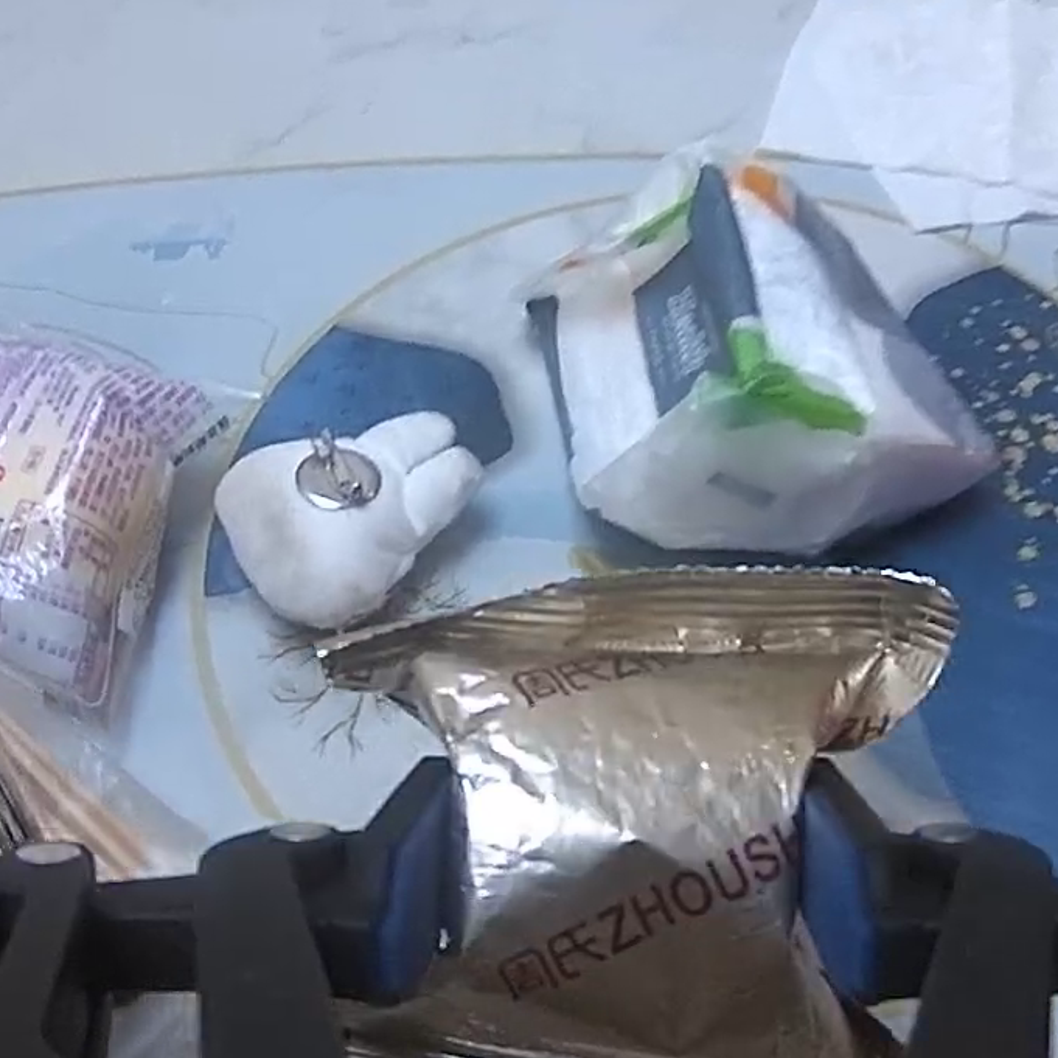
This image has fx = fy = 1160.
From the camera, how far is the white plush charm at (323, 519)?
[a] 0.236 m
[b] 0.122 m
a

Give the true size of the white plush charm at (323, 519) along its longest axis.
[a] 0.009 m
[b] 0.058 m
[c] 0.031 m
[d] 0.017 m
b

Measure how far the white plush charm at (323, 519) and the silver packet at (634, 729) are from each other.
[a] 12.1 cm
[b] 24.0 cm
a

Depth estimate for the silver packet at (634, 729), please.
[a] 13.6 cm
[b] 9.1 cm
a

